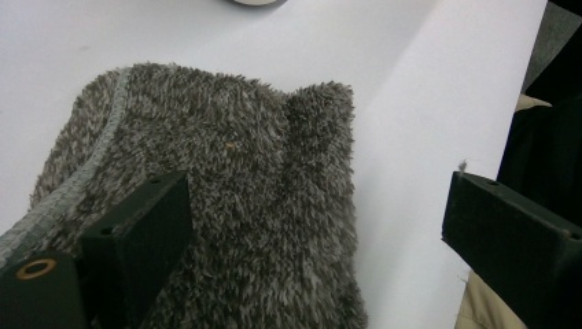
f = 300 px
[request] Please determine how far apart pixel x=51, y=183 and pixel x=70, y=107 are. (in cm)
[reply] 6 cm
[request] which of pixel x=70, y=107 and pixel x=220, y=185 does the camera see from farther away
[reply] pixel x=70, y=107
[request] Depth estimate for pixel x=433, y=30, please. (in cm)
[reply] 23 cm
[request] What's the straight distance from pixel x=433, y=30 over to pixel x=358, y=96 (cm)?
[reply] 10 cm
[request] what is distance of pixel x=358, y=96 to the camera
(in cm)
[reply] 19 cm
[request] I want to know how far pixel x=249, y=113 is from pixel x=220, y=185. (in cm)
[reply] 4 cm
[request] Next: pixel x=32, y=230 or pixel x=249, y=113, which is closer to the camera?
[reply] pixel x=32, y=230
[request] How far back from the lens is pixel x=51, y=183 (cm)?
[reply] 12 cm
